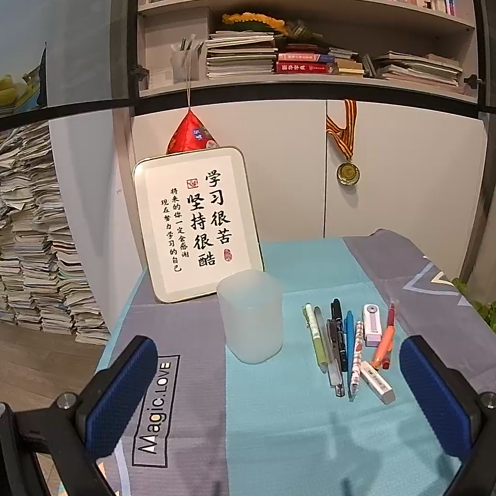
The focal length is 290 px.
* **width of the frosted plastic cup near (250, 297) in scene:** 6.9 centimeters.
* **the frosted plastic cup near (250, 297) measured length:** 11.6 centimeters.
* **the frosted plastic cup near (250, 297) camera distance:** 32.9 centimeters.
